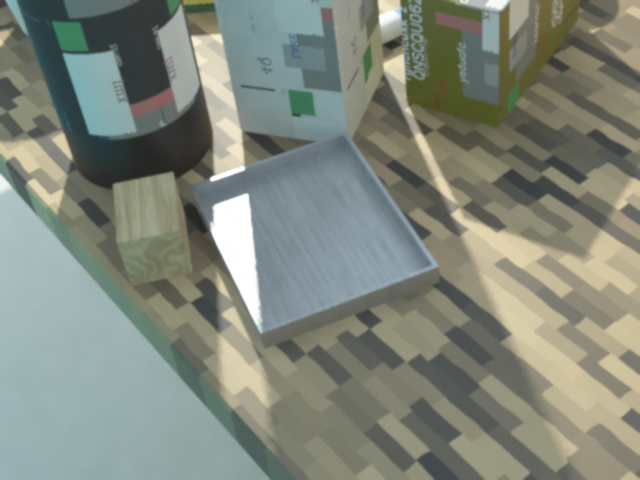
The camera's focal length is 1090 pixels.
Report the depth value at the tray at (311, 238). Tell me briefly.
Estimated at 60.2 cm.
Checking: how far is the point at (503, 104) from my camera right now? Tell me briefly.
Roughly 64.8 cm from the viewpoint.
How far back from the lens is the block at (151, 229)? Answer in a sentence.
It's about 57.7 cm away.
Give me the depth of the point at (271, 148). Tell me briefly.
Approximately 66.4 cm.
